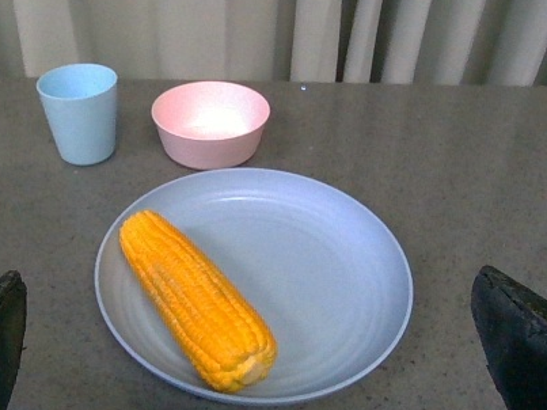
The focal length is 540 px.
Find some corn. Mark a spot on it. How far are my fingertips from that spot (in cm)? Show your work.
Where the fingertips would meet: pixel (245, 283), depth ≈ 10.0 cm
Corn: pixel (216, 326), depth ≈ 32.2 cm
Ahead = object depth − fingertip depth = 32.2 − 10.0 = 22.2 cm
Right of the fingertips ≈ 0.0 cm
Down from the fingertips ≈ 7.5 cm
Total distance = √(ahead² + right² + down²) = √(22.2² + 0.0² + 7.5²) = 23.4 cm
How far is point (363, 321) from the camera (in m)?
0.371
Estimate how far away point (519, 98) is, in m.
0.671
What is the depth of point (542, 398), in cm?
8.1
